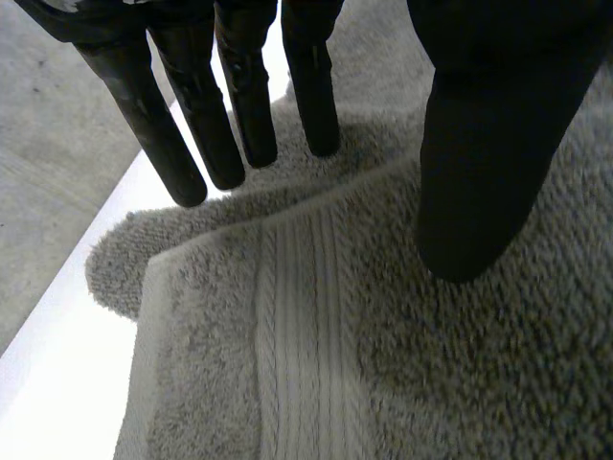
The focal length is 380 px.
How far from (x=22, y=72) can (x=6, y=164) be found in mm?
127

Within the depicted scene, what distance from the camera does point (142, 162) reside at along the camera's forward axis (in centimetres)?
58.3

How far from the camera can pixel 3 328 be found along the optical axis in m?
0.49

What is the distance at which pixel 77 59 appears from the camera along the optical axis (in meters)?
0.55

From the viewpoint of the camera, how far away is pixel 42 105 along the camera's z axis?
51.9cm

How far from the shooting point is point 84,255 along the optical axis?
513 mm

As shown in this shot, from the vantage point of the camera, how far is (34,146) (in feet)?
1.68

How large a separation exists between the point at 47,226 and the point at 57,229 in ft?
0.04

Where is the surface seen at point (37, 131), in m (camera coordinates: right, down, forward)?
(-0.373, -0.140, 0.516)

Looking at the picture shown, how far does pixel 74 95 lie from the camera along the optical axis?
0.55 m

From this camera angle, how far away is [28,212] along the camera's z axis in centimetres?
50.9

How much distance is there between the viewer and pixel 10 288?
1.623 feet

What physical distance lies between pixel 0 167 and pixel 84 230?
5.04 inches

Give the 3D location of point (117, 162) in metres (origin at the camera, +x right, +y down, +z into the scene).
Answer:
(-0.299, -0.111, 0.589)

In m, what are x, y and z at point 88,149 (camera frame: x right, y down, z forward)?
(-0.328, -0.125, 0.560)

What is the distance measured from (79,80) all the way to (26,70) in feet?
0.21
